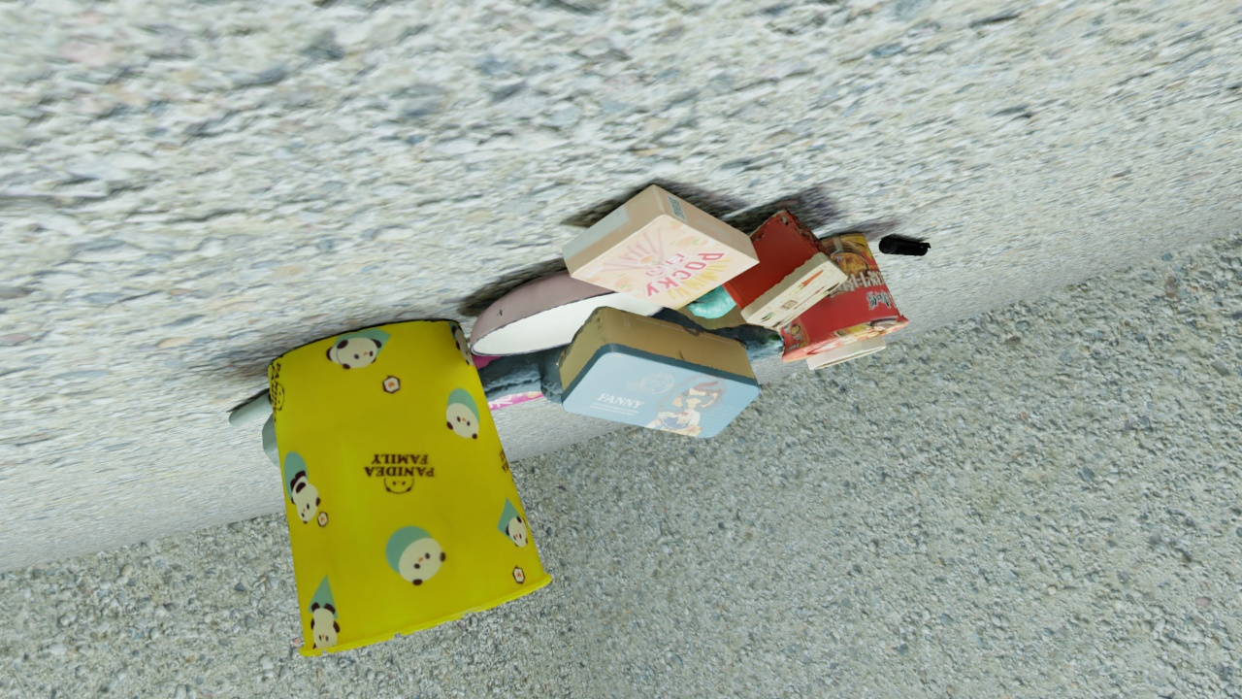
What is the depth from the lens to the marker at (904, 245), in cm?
106.1
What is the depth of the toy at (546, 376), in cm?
92.7
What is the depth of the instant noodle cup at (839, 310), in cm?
96.4
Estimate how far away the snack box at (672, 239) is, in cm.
66.8
